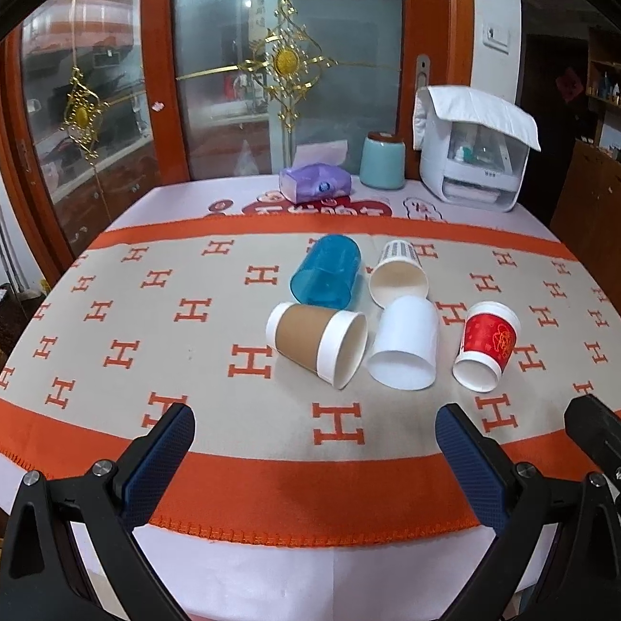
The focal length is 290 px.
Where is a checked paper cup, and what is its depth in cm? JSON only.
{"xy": [400, 280], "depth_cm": 33.7}
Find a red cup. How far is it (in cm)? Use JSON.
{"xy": [487, 351], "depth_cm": 24.4}
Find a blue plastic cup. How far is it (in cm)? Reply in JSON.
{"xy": [329, 277], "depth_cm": 31.9}
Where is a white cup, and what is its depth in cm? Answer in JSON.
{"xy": [405, 350], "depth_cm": 24.6}
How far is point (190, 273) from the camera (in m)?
0.414
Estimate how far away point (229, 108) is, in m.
0.606
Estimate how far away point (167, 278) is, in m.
0.408
